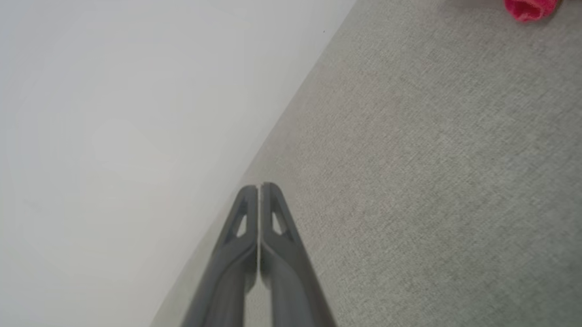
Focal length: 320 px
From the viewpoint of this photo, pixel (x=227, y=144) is 56 cm away.
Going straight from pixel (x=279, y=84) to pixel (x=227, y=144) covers 14 cm.
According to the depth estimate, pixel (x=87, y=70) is 45 cm from the camera.
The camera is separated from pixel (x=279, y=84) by 54 cm.
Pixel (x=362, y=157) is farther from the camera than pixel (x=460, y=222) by 7 cm.
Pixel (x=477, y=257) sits 16 cm from the camera.
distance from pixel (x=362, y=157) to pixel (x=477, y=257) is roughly 10 cm
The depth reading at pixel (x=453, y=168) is 18 cm.
